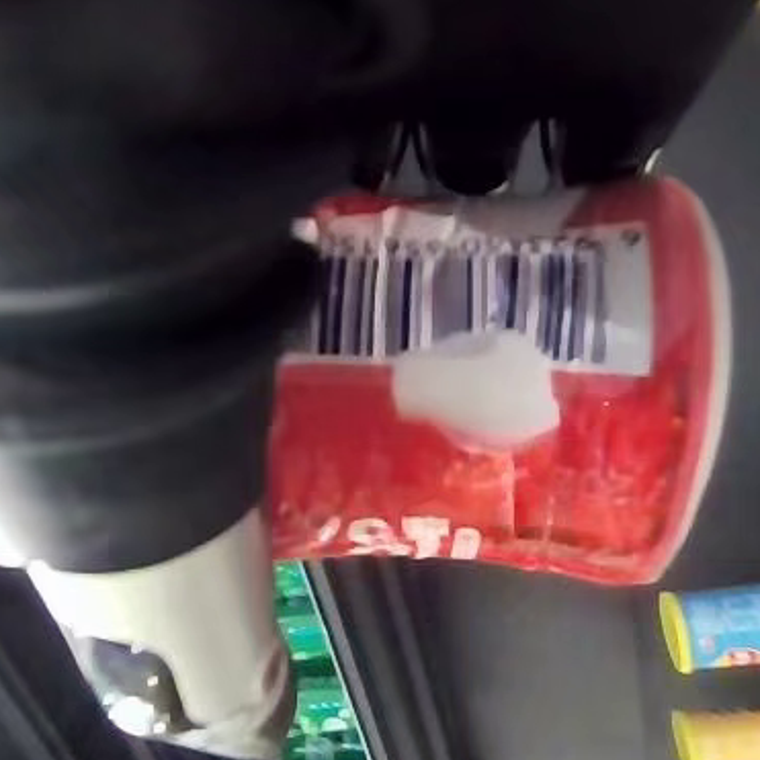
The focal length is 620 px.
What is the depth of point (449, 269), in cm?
8.7
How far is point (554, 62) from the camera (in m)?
0.072
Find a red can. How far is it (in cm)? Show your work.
Position in the image: (515, 416)
Opposite edges: (488, 560), (516, 200)
Span in the image = √((516 - 488)² + (560 - 200)²) = 361 px
Physical span ≈ 5.2 cm
Depth = focal length × physical span / span in the image = 620 × 5.2 / 361 = 8.9 cm
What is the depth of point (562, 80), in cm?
7.5
